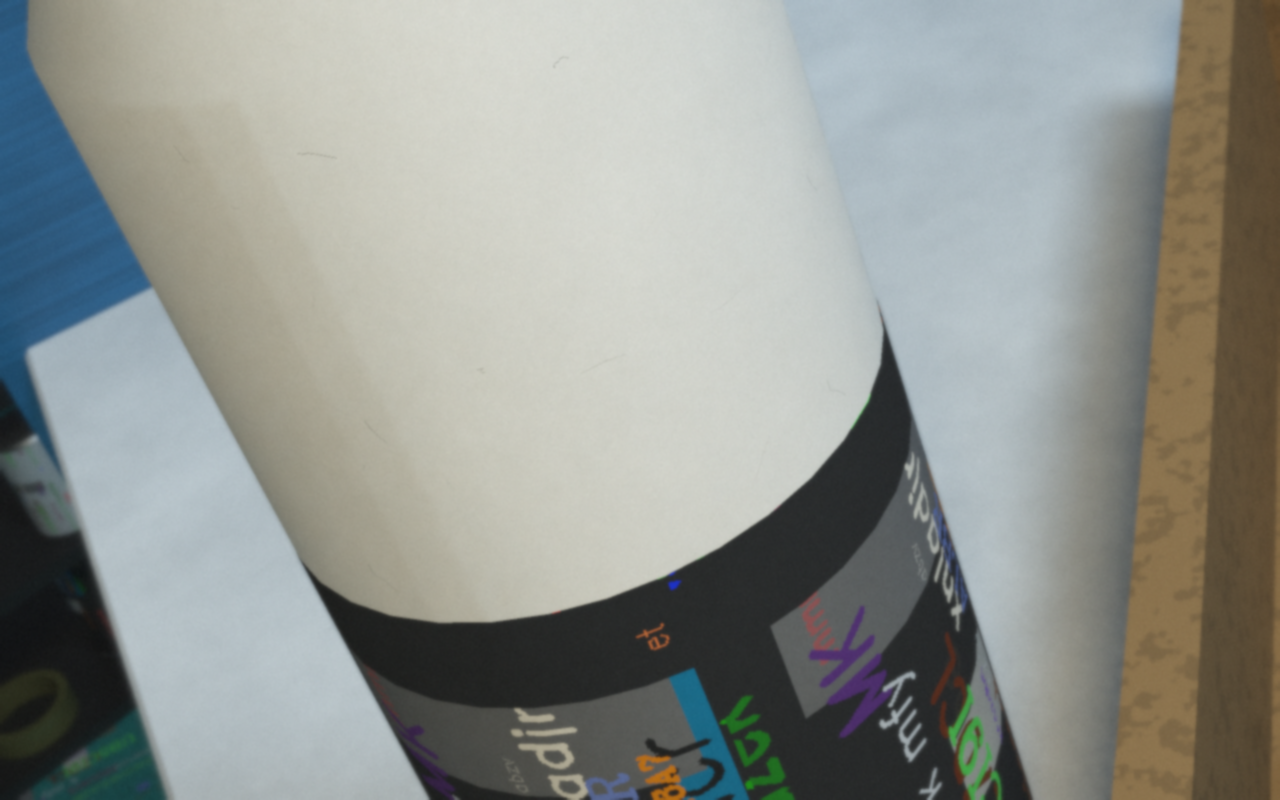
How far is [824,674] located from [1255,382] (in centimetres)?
20.0

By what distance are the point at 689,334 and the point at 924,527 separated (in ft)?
0.21

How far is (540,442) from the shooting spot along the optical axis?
25.7 centimetres

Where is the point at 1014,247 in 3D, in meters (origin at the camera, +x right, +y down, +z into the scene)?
(0.099, -0.040, 0.580)

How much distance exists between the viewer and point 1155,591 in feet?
1.17

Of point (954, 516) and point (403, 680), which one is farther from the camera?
point (954, 516)

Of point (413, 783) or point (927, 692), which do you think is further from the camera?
point (413, 783)

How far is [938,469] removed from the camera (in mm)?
518

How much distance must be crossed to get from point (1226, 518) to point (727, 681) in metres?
0.14

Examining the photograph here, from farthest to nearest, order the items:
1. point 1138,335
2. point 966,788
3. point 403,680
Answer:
point 1138,335 > point 966,788 > point 403,680

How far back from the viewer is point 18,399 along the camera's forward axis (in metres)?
0.72

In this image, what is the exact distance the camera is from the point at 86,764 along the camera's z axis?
205.9cm

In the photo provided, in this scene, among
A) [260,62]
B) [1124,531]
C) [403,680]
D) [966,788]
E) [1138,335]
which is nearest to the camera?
[260,62]

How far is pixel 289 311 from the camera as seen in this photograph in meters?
0.25

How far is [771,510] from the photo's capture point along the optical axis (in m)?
0.27

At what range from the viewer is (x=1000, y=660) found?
0.46 m

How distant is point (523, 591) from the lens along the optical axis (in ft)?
0.89

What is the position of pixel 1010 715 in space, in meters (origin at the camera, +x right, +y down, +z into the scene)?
(0.076, 0.064, 0.449)

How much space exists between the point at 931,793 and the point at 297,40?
0.482ft

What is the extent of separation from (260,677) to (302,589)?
31mm

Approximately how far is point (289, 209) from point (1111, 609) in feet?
0.89

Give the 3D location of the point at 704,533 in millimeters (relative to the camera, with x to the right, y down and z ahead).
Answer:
(8, 16, 270)
